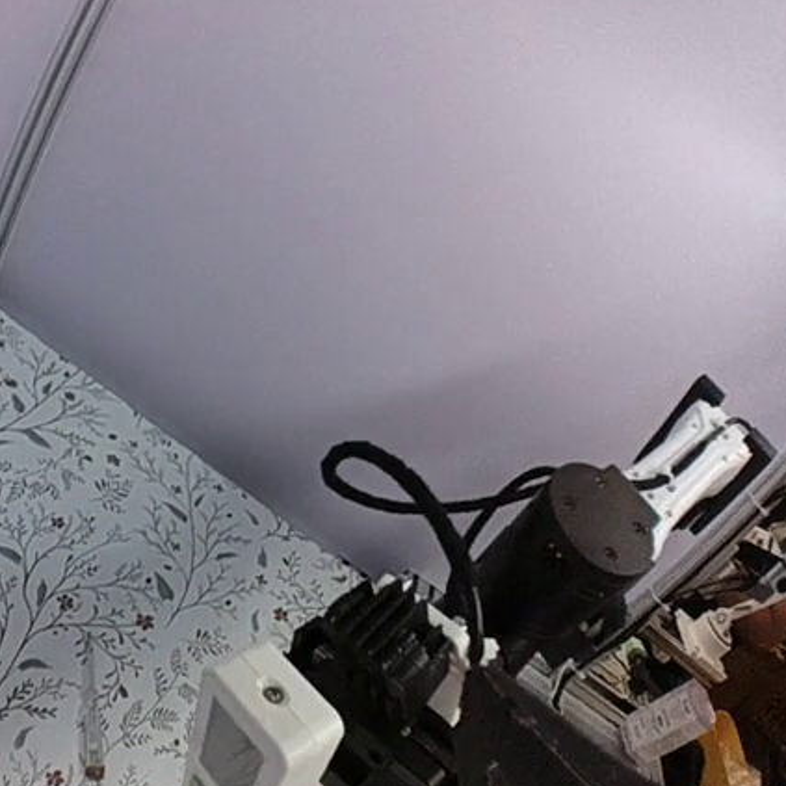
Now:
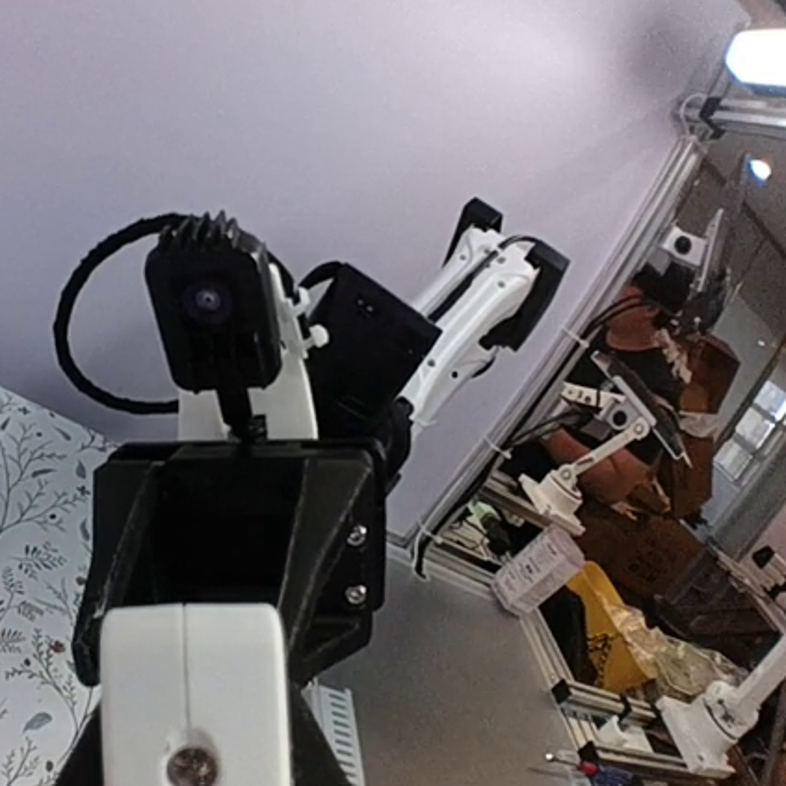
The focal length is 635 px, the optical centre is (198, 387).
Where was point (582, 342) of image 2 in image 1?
[762, 510]
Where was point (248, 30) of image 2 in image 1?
[489, 150]
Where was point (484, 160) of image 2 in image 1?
[702, 314]
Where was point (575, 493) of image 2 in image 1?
[726, 638]
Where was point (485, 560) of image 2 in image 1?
[622, 698]
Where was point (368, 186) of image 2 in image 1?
[587, 326]
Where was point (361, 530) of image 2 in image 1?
moved
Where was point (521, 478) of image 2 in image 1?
[677, 612]
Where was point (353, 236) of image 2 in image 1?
[564, 374]
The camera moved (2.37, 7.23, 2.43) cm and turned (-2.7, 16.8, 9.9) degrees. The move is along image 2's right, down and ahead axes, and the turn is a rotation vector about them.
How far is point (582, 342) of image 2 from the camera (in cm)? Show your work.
Same point in image 1: (762, 510)
Lens distortion: too large to triangulate
Depth ≈ 71.6 cm
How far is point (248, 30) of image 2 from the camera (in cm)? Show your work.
Same point in image 1: (489, 150)
Lens distortion: too large to triangulate
Depth ≈ 61.0 cm
